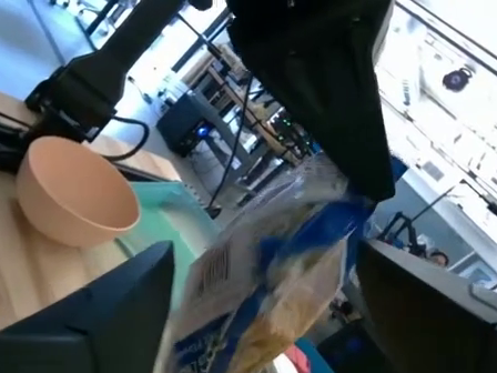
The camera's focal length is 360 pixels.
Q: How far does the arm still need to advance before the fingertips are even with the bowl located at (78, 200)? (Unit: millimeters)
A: 354
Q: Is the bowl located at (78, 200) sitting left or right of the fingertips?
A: left
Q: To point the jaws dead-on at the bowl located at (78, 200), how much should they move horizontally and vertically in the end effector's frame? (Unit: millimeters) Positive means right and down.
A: (-229, 119)
